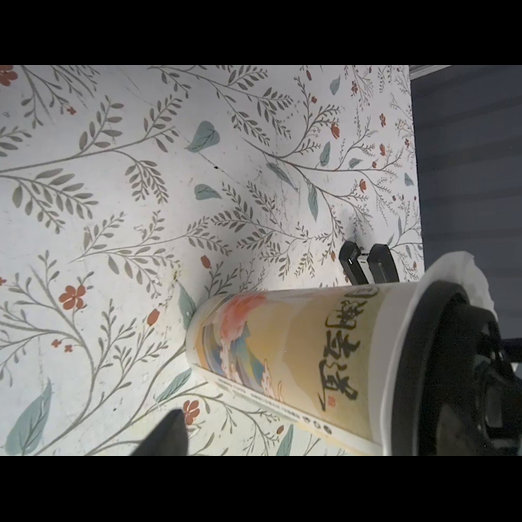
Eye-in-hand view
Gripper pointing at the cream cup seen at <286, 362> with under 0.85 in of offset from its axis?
nope
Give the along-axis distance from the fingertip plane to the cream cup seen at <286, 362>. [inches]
2.5 in
